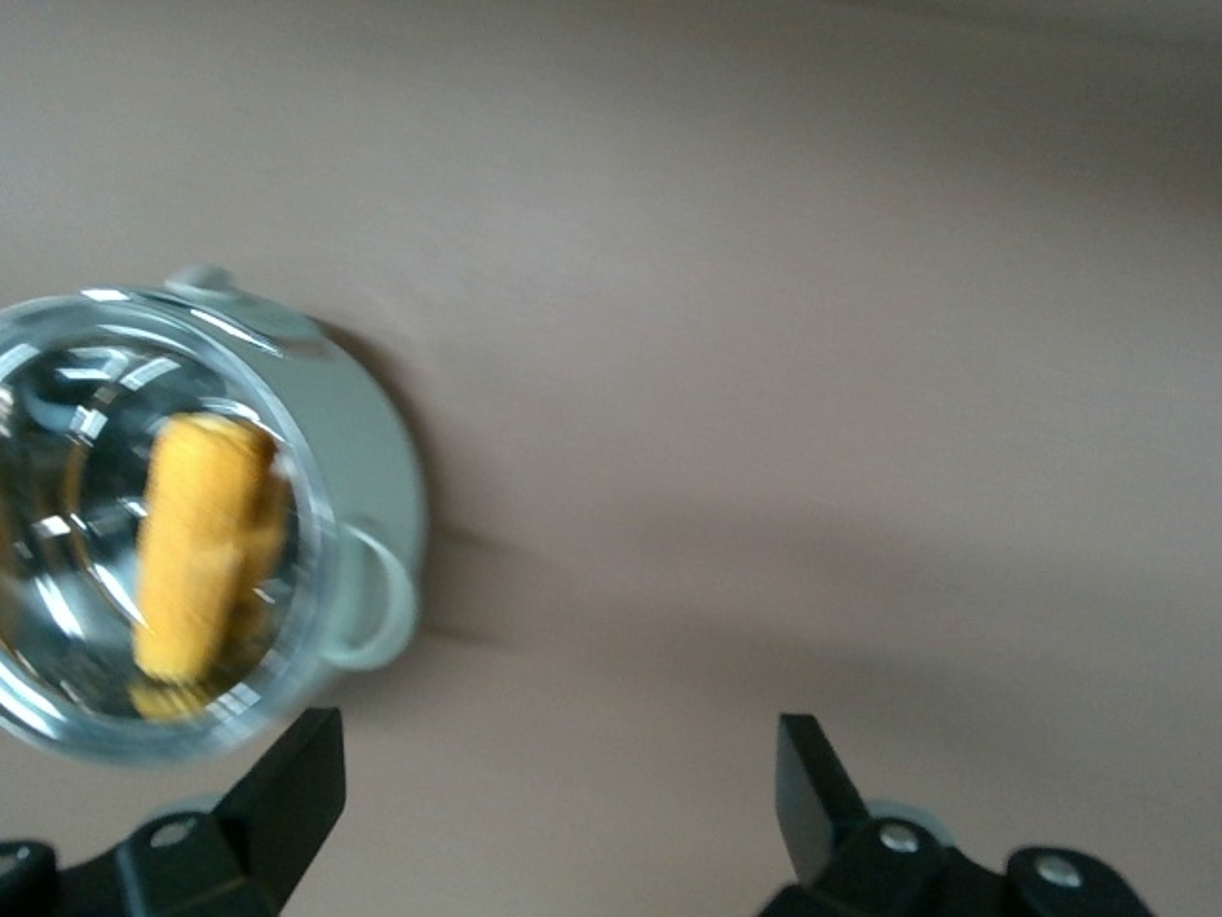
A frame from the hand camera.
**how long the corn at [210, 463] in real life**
0.150 m.

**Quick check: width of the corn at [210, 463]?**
0.055 m.

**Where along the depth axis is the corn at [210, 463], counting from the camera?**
0.394 m.

